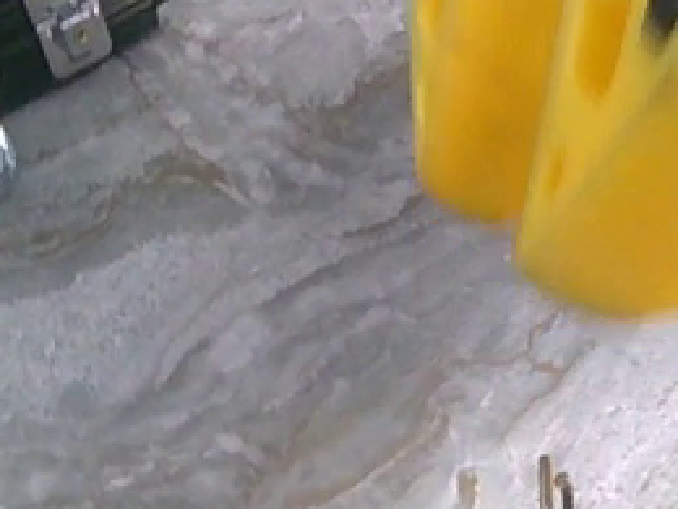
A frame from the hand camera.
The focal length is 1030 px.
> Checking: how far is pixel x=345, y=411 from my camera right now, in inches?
12.2 in
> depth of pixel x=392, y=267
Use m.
0.348 m
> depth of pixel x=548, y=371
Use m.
0.310 m
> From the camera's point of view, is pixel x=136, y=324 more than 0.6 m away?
no
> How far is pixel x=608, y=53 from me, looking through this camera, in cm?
9.3 cm
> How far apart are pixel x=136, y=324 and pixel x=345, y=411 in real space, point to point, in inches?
3.1 in
